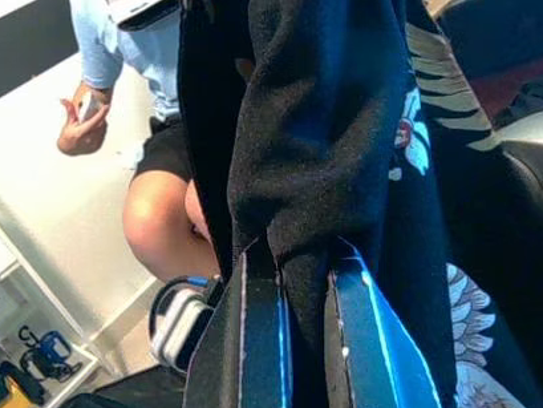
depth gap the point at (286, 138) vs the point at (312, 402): 2 cm
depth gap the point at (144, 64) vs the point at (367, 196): 96 cm
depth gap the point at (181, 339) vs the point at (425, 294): 20 cm
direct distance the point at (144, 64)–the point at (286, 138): 102 cm
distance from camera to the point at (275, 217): 10 cm
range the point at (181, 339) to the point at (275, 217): 24 cm
